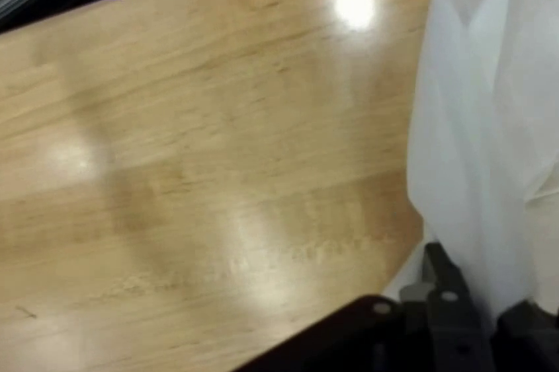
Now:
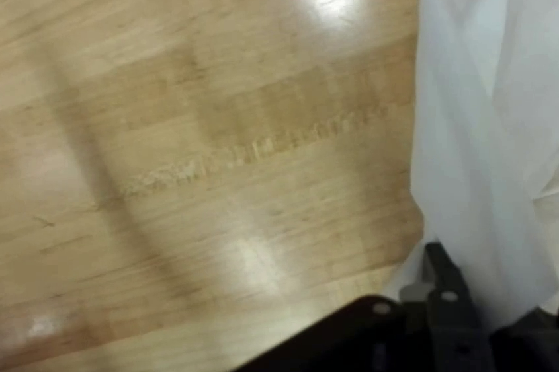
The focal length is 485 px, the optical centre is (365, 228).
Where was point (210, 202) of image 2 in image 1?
[187, 312]
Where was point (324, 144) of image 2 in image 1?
[301, 269]
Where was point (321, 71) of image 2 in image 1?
[303, 199]
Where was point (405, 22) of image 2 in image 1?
[387, 161]
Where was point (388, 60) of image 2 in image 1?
[368, 196]
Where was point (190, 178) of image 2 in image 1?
[170, 286]
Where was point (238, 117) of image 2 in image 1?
[221, 234]
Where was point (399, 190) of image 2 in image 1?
hidden
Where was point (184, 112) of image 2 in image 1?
[170, 223]
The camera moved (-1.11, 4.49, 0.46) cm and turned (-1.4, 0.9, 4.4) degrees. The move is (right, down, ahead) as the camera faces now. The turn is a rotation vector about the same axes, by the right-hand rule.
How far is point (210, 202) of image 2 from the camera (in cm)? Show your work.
Same point in image 1: (187, 312)
Lens distortion: small
With the camera's turn undone = (187, 312) rotated by (1.4, -0.9, -4.4) degrees = (186, 314)
Shift in y = 314 - 202 = 112 px
Pixels from centre = 314 - 228 = 86 px
Depth = (focal length * move down - pixels from centre * move ahead) / shift = (485 * 4.49 - 86 * 0.46) / 112 = (2177.65 - 39.56) / 112 = 2138.09 / 112 = 19.1 cm
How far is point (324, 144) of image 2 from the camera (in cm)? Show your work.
Same point in image 1: (301, 269)
Lens distortion: small
With the camera's turn undone = (301, 269) rotated by (1.4, -0.9, -4.4) degrees = (296, 262)
Shift in y = 262 - 144 = 118 px
Pixels from centre = 262 - 228 = 34 px
Depth = (focal length * move down - pixels from centre * move ahead) / shift = (485 * 4.49 - 34 * 0.46) / 118 = (2177.65 - 15.64) / 118 = 2162.01 / 118 = 18.3 cm
